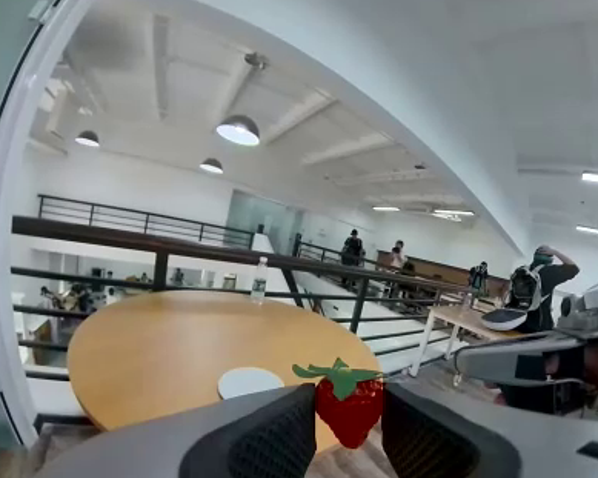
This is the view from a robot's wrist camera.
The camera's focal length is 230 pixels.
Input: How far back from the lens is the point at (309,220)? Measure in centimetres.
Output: 821.3 centimetres
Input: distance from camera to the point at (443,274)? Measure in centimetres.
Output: 575.6 centimetres
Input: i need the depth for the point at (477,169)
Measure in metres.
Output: 2.404 metres
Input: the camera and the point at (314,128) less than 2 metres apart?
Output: nope
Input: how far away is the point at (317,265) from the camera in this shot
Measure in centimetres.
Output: 152.8 centimetres
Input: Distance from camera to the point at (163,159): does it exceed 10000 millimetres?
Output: nope
